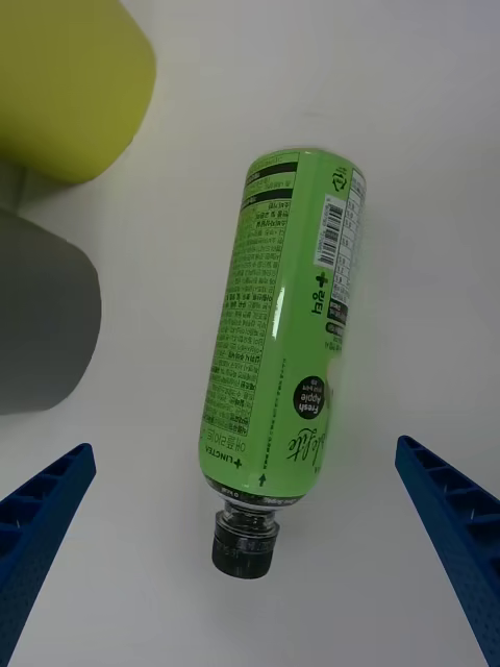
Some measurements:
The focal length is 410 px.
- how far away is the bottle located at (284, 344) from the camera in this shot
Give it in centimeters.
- 18.1 cm
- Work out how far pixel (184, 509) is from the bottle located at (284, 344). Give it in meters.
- 0.148 m
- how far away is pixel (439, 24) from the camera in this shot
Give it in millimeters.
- 229 mm
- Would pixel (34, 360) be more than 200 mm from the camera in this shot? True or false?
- true
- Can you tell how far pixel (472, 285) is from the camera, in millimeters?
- 202 mm
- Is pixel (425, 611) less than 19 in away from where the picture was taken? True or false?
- true
